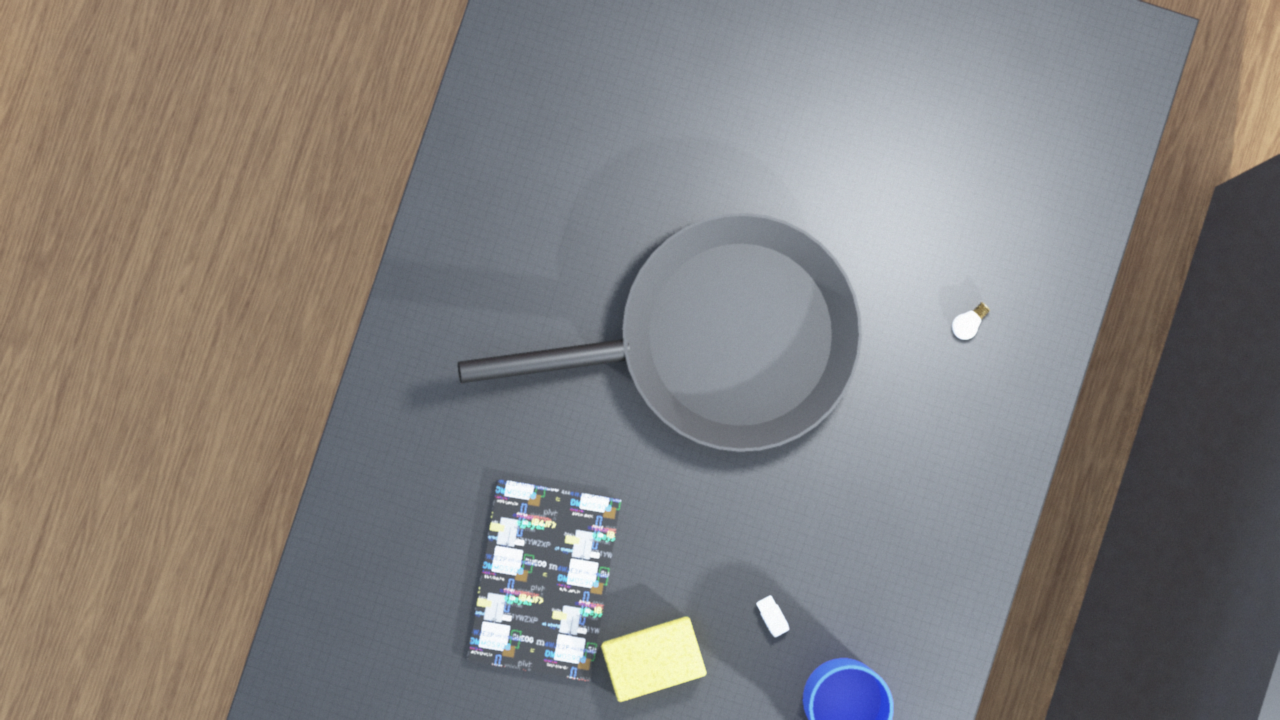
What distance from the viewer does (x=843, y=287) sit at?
244.2 centimetres

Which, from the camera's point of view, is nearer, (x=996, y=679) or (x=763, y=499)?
(x=763, y=499)

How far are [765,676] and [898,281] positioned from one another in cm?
42.5

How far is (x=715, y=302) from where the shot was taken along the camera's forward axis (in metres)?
2.475

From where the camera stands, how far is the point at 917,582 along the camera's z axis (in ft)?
8.085

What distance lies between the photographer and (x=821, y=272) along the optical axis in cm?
246.0

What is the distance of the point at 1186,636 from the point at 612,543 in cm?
69.3

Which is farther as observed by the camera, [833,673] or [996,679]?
[996,679]

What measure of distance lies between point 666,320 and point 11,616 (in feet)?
4.319

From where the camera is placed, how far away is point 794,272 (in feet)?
8.125

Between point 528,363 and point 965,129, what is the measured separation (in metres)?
0.511

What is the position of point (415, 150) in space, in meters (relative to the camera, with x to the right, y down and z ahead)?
(-0.314, -0.293, 3.386)

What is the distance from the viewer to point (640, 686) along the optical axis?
242.4 centimetres

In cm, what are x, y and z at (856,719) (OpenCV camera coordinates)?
(21.9, 36.4, 245.3)

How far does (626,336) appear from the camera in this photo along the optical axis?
2433 millimetres

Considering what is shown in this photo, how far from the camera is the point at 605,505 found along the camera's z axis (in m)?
2.459

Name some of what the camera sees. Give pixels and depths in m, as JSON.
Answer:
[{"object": "bulb", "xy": [969, 321], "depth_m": 2.454}, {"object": "plug", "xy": [772, 616], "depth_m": 2.448}]
